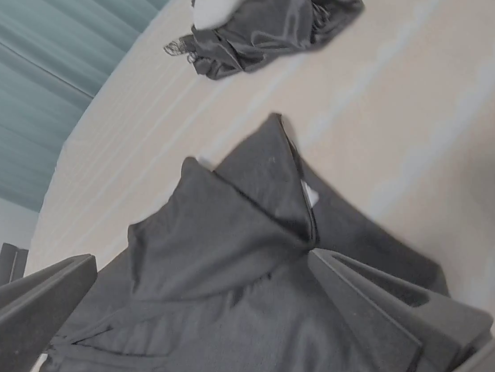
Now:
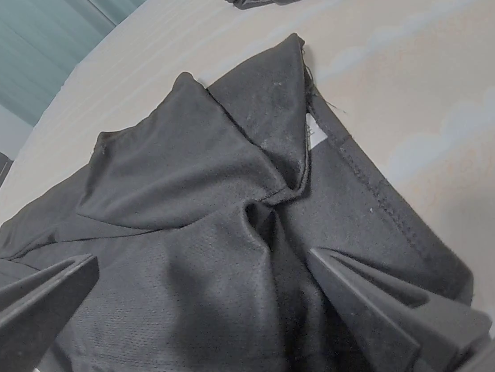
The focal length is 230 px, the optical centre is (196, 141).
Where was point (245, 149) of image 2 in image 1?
[263, 219]
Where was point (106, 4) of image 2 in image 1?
[78, 78]
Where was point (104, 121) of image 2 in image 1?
[121, 206]
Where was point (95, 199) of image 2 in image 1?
[146, 284]
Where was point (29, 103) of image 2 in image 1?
[26, 189]
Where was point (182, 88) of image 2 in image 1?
[191, 173]
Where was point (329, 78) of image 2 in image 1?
[309, 145]
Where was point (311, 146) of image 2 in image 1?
[311, 205]
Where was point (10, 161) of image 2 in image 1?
[21, 250]
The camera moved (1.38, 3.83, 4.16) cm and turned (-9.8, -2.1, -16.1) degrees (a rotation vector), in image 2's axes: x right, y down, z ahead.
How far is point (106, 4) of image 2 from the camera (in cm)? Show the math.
Same point in image 1: (78, 78)
Lens distortion: too large to triangulate
Depth ≈ 138.2 cm
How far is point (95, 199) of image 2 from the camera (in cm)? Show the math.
Same point in image 1: (146, 284)
Lens distortion: too large to triangulate
Depth ≈ 19.6 cm
